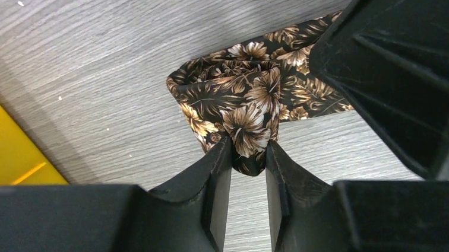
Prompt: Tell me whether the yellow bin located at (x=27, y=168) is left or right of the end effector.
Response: That's left.

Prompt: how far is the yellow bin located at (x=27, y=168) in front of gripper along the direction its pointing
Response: Approximately 2.3 cm.

